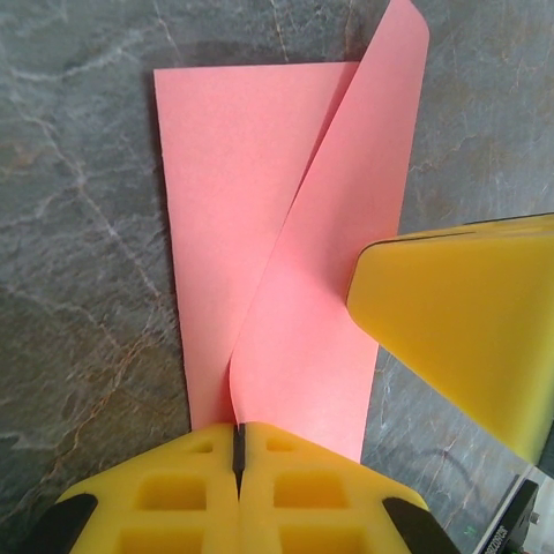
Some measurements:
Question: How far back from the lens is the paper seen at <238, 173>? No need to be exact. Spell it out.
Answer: Eight centimetres.

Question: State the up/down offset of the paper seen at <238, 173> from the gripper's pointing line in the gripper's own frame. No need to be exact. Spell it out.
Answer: Up five centimetres.

